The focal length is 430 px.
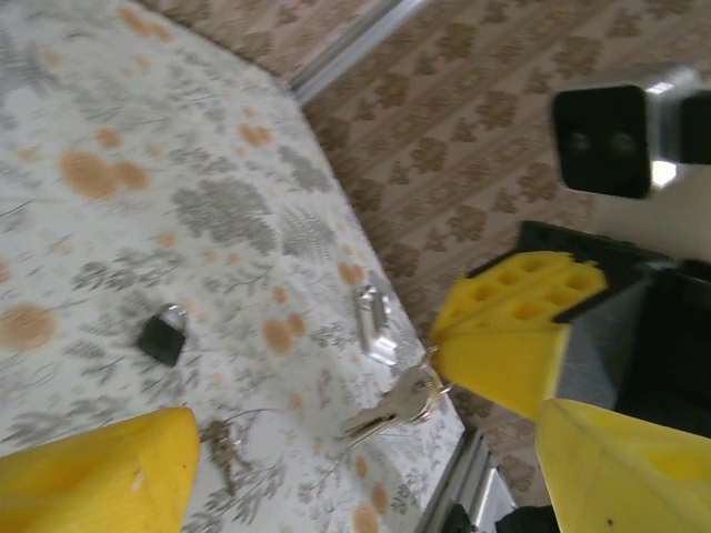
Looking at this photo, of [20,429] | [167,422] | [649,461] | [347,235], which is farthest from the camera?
[347,235]

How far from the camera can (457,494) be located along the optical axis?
59.1 centimetres

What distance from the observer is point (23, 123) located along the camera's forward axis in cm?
32.1

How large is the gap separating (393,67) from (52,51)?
1.827ft

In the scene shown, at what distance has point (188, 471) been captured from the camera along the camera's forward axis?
88 millimetres

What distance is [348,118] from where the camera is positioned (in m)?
0.834

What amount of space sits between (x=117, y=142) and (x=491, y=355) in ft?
1.286

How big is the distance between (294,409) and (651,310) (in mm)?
331

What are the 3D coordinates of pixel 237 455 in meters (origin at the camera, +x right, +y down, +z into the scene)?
(-0.095, 0.147, 0.334)

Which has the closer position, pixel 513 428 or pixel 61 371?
pixel 61 371

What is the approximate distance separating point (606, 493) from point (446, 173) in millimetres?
731

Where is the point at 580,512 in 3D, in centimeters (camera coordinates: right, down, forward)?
(3.8, 4.2, 7.4)

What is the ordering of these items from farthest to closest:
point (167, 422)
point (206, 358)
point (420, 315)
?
point (420, 315) > point (206, 358) > point (167, 422)

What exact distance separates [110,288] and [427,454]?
445mm

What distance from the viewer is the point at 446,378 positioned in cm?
14.2

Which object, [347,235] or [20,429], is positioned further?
[347,235]

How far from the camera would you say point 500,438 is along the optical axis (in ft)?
2.460

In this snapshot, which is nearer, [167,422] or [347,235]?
[167,422]

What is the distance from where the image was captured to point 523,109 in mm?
701

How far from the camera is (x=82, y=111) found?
374 mm

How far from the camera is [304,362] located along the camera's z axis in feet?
1.511

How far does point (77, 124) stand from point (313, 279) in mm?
297

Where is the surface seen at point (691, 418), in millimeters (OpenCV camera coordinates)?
(111, 51, 143)
